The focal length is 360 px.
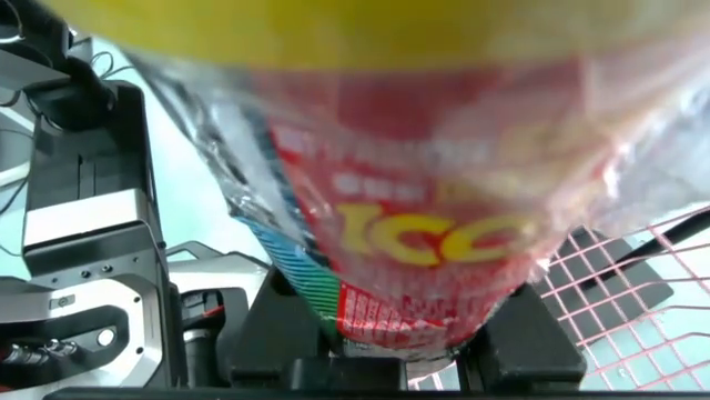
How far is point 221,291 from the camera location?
0.750 metres

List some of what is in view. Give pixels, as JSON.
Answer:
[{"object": "can", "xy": [422, 222]}]

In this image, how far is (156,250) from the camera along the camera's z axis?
42.7 centimetres

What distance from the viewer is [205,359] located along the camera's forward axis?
683 millimetres

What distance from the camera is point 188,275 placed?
0.765 meters

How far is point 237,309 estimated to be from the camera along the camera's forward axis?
734 millimetres

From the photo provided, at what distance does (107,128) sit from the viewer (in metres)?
0.497
